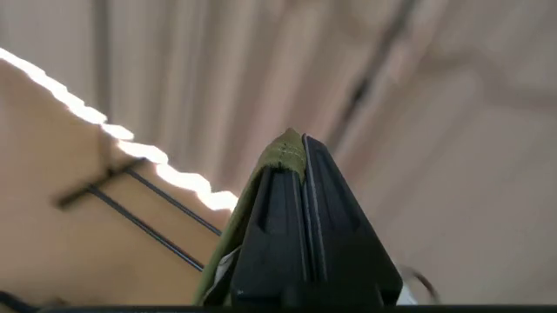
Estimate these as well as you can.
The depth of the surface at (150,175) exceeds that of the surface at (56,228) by 22.2 cm.
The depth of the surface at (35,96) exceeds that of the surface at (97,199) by 23.3 cm.
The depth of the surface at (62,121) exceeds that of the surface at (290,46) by 43.4 cm.
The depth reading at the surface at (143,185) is 110.8 cm.
